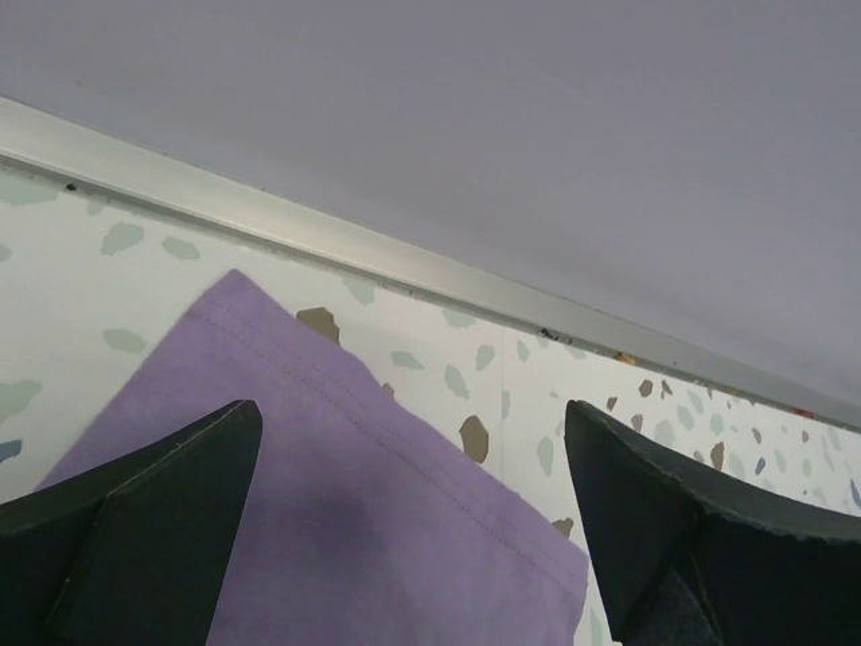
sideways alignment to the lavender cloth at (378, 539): Left: 13 mm.
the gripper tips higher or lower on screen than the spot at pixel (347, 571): Higher.
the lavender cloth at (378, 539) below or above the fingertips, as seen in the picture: Below.
